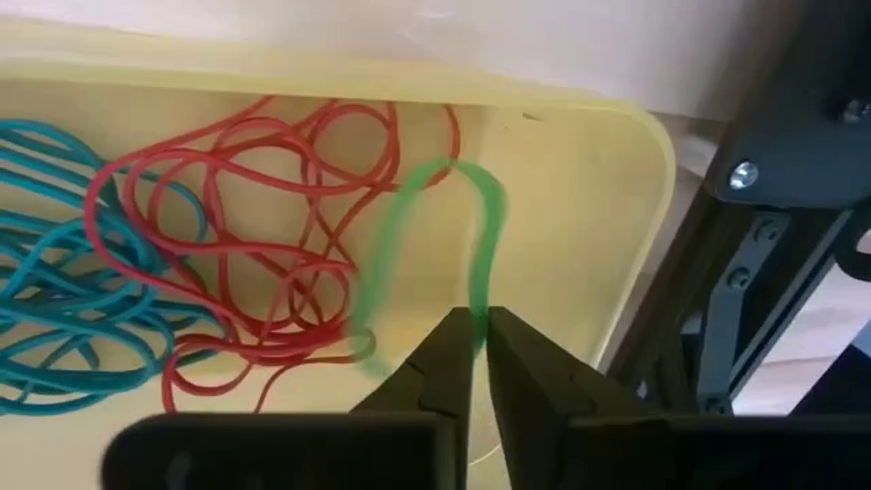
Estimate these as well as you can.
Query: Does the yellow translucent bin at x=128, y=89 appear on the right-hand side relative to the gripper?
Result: no
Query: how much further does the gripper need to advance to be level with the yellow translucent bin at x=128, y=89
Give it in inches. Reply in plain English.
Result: Ignoring sideways offset, the yellow translucent bin at x=128, y=89 is ahead of the fingertips along the approach axis by 0.7 inches.
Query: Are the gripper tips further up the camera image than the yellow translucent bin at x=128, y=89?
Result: No.
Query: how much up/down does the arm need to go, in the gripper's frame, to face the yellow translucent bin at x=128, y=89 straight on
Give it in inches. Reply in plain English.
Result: Aligning the fingers with the yellow translucent bin at x=128, y=89, as seen in the wrist camera, takes a vertical move of 2.1 inches up.
